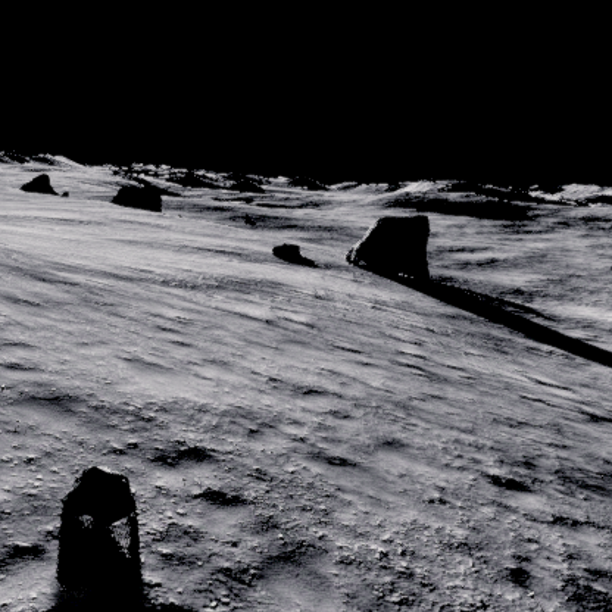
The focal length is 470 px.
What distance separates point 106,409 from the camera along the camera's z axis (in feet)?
22.2

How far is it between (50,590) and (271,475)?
336 centimetres

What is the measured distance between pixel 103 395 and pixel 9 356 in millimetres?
1854

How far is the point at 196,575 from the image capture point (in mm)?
4325

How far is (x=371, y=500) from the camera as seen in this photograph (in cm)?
668

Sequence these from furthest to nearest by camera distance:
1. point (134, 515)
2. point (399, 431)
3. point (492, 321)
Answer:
point (492, 321), point (399, 431), point (134, 515)

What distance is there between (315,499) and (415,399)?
618 cm

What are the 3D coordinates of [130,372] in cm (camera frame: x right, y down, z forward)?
(-328, 126, 834)

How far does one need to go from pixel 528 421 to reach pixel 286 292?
1351 centimetres

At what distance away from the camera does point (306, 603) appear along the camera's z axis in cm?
449

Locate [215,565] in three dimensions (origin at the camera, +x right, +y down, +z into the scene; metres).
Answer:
(-0.94, 2.71, 4.55)

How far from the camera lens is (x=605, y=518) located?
8.48 meters

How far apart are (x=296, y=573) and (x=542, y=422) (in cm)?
1039

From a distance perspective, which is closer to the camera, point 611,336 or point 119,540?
point 119,540

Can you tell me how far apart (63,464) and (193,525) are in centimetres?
177

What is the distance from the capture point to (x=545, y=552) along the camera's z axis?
6796 mm

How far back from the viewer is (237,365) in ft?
34.6

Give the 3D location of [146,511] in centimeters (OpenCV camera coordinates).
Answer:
(-183, 235, 498)

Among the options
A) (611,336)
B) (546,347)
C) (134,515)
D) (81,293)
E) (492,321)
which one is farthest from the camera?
(611,336)

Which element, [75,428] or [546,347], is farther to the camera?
[546,347]

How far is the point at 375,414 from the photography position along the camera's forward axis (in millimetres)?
10053

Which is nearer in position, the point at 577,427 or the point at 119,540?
the point at 119,540

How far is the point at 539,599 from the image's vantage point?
572 cm
